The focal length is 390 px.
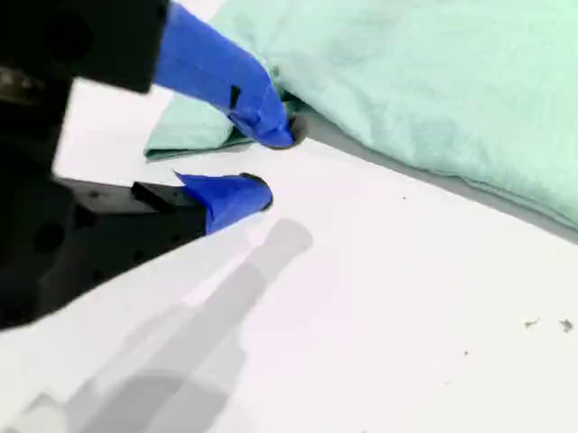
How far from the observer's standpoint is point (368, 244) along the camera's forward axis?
139mm

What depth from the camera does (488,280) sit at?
4.56 inches

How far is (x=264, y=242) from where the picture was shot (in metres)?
0.158

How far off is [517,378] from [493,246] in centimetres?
4.2

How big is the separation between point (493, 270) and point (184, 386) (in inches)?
4.10

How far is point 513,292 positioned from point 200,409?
0.325ft

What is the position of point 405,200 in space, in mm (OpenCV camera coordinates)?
(37, -3, 147)

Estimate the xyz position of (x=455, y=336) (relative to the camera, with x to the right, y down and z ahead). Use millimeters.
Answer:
(40, 39, 108)

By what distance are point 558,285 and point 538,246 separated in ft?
0.046

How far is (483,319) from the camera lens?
0.109m

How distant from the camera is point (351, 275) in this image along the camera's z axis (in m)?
0.133

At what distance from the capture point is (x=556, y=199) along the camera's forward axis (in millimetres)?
121

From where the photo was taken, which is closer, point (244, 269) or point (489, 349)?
point (489, 349)

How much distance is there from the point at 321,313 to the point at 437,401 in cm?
4.2

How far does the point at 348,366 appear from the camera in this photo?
11.3cm

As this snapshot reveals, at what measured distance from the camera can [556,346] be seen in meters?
0.099

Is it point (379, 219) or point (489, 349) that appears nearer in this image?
point (489, 349)

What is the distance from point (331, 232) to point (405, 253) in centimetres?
3.0

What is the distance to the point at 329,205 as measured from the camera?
0.159 meters

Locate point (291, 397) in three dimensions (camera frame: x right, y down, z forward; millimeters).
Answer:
(-5, 59, 112)
